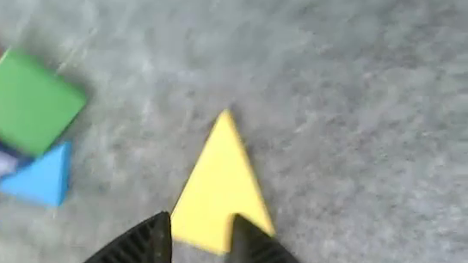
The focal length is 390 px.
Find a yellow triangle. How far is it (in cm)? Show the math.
Pixel: (220, 186)
Edges: (178, 199), (252, 171)
Size in pixels = sqrt((252 - 178)^2 + (199 - 171)^2) = 79 px
Real size ≈ 3.9 cm
Depth = focal length * real size / size in pixels = 390 * 3.9 / 79 = 19.3 cm
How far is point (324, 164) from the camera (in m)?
0.185
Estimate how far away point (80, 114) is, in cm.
17.8
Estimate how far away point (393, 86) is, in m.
0.169
